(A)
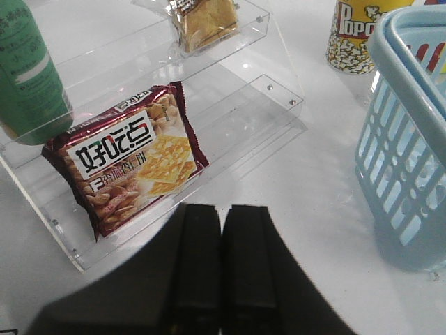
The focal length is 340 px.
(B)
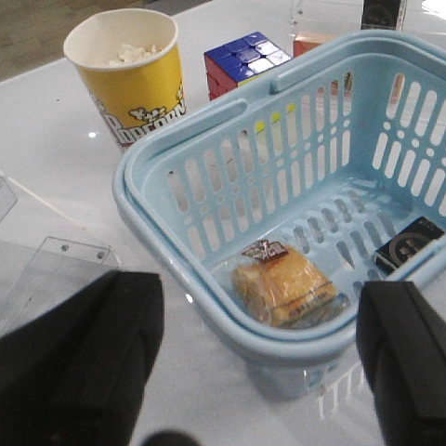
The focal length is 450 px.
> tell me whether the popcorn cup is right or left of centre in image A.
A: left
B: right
B
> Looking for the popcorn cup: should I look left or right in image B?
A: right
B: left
B
